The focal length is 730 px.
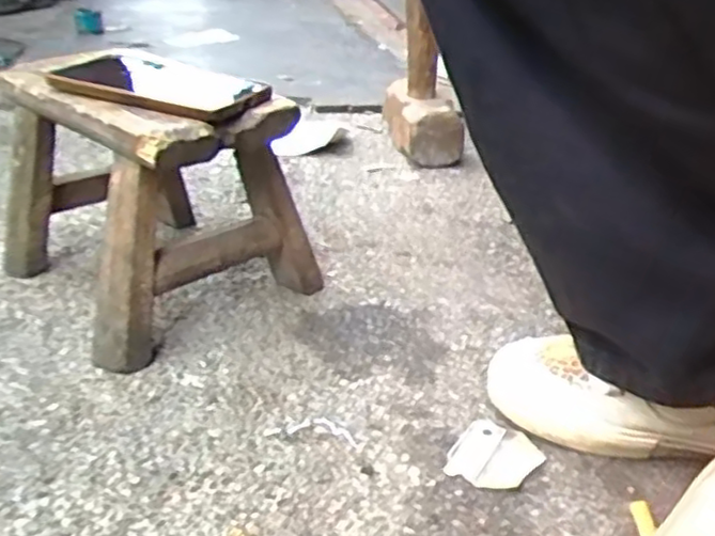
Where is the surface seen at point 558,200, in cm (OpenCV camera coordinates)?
(11.5, -3.9, 41.4)

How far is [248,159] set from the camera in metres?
0.620

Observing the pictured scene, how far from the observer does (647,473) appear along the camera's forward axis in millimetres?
484

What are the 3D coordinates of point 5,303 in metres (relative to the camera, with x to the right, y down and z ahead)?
(-0.309, 0.032, 0.658)

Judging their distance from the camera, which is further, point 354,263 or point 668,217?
point 354,263

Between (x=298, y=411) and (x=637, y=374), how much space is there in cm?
24.3

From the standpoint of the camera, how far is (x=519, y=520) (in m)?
0.448

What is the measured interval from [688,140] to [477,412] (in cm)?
25.8

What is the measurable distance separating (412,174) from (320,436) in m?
0.551

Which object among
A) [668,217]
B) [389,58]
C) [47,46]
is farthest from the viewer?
[389,58]

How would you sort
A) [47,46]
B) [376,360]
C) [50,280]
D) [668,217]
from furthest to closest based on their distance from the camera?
[47,46], [50,280], [376,360], [668,217]

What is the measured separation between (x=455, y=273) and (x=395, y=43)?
1.127 meters

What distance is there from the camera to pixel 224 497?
1.535ft

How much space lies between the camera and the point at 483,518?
0.449 metres

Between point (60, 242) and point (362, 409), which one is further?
point (60, 242)

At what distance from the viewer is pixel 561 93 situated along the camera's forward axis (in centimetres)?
39.0

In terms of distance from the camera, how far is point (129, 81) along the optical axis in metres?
1.434

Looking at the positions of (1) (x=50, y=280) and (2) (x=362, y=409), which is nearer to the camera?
(2) (x=362, y=409)

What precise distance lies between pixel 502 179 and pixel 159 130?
0.850 feet

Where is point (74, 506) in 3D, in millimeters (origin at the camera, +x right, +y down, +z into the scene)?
(-174, 147, 457)

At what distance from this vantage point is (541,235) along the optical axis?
438 millimetres

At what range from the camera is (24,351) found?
2.003ft

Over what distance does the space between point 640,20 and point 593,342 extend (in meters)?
0.209
